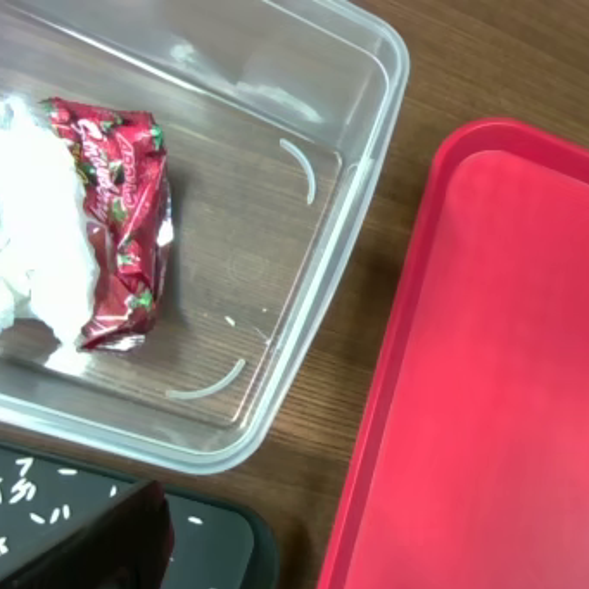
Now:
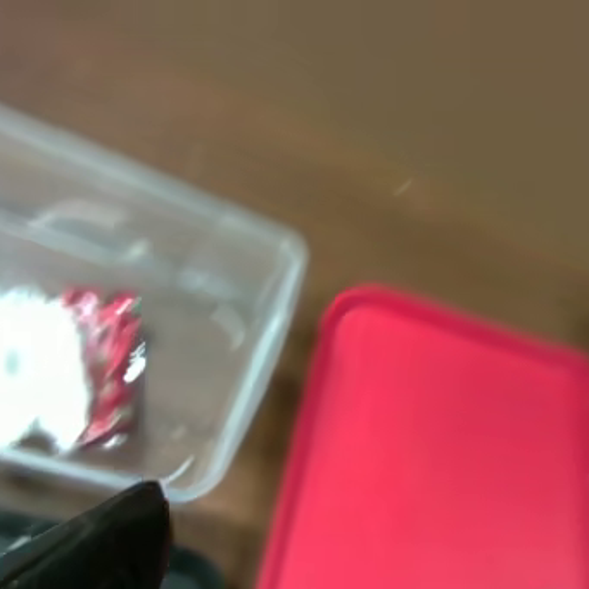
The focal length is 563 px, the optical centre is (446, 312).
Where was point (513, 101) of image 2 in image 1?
out of view
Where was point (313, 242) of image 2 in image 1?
[424, 46]
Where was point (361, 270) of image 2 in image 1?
[491, 92]
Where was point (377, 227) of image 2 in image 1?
[518, 25]
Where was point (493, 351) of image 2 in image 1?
out of view
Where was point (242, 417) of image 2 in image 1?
[300, 331]
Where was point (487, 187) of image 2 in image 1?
out of view
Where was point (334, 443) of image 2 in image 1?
[439, 347]
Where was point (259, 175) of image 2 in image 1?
out of view
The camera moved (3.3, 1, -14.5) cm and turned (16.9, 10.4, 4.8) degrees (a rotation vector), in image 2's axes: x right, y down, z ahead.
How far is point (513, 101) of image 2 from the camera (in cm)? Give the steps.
Match in image 1: out of view, so can't triangulate
Depth by eye ≈ 51.6 cm
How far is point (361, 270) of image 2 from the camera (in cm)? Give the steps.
Match in image 1: (491, 92)
Lens distortion: small
With the camera's turn undone = (491, 92) rotated by (-16.9, -10.4, -4.8) degrees = (378, 269)
Parallax in x = 378 - 361 = 17 px
Pixels from centre = 378 - 446 = -68 px
Depth = (focal length * move right - pixels from centre * move ahead) / parallax = (563 * 3.3 - (-68) * (-14.5)) / 17 = (1857.9 - 986) / 17 = 871.9 / 17 = 51.3 cm
